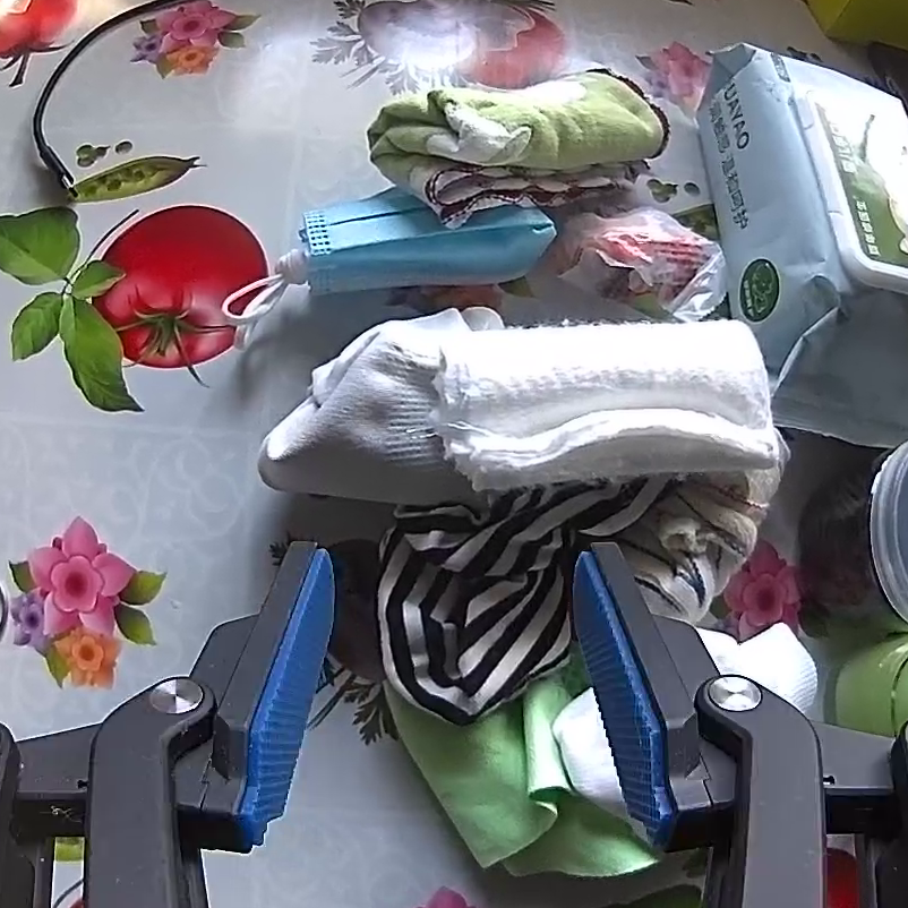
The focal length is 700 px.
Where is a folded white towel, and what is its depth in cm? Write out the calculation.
Location: (600, 408)
Edge pixels: (602, 325), (612, 479)
Size in the image = sqrt((612 - 602)**2 + (479 - 325)**2) = 154 px
Real size ~ 4.3 cm
Distance = focal length * real size / size in the image = 700 * 4.3 / 154 = 19.5 cm
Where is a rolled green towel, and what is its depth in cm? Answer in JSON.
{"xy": [521, 125], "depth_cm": 21.2}
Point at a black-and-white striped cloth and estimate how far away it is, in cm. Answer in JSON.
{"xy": [476, 600], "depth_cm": 19.3}
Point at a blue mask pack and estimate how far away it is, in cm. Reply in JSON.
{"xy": [419, 249], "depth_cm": 23.1}
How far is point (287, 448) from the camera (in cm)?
19.3
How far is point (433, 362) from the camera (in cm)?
19.9
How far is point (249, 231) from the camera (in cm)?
25.9
